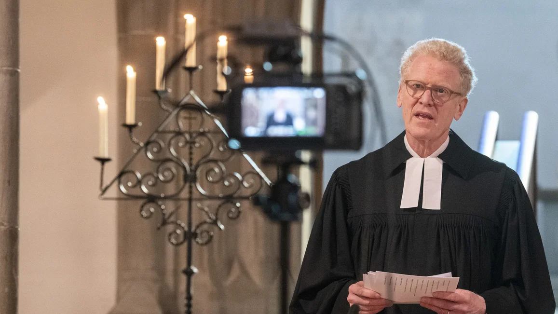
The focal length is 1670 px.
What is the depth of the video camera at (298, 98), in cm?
302.3
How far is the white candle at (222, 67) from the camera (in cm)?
835.5
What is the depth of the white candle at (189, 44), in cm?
880.5
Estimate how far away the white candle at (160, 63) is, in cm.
890.6
